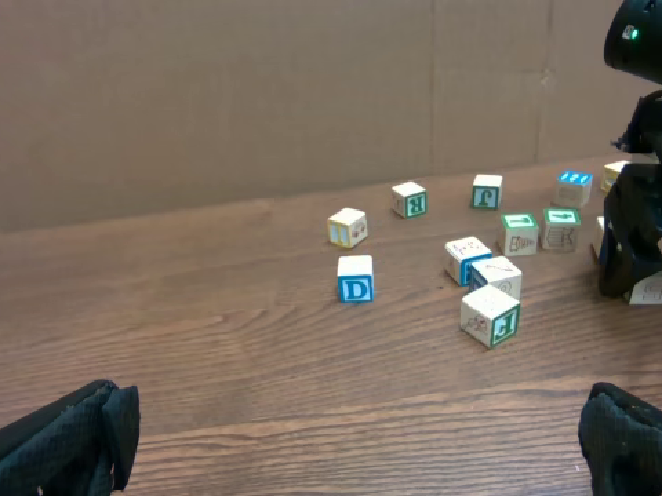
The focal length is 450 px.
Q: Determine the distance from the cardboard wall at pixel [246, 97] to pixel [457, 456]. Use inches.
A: 19.1 in
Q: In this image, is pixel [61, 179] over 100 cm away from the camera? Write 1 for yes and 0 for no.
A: 0
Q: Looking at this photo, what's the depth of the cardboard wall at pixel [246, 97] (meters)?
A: 0.576 m
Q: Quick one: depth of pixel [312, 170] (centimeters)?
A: 62.6 cm
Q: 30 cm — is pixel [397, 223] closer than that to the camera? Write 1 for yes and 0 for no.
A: 0
